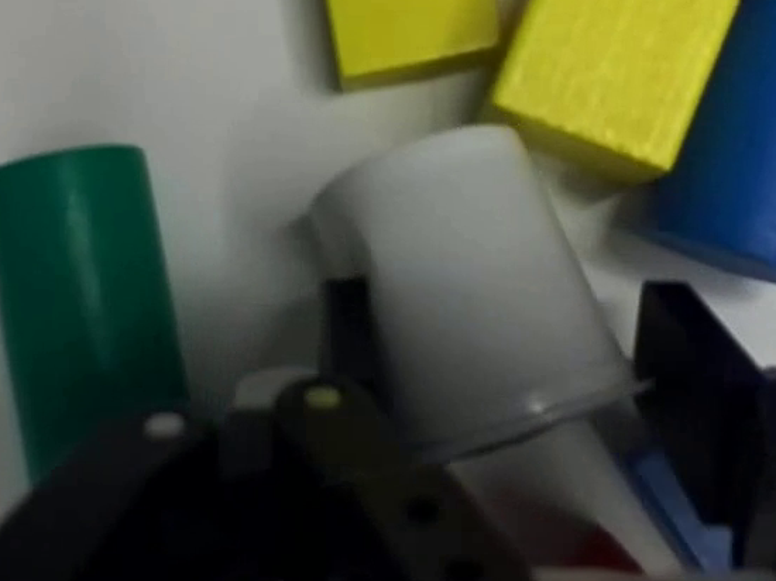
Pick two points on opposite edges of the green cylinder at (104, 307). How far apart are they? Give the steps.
True span ~ 2.8 cm
Edges: (0, 326), (171, 295)
Span in pixels = sqrt((171 - 0)**2 + (326 - 295)**2) = 174 px
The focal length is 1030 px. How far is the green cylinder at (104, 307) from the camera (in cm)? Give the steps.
Distance = focal length * true span / span in pixels = 1030 * 2.8 / 174 = 16.6 cm
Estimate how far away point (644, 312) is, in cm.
16.2
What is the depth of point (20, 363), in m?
0.167
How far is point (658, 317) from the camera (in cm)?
15.7
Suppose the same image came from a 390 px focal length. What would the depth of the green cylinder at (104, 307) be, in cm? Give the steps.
Distance = focal length * true span / span in pixels = 390 * 2.8 / 174 = 6.3 cm
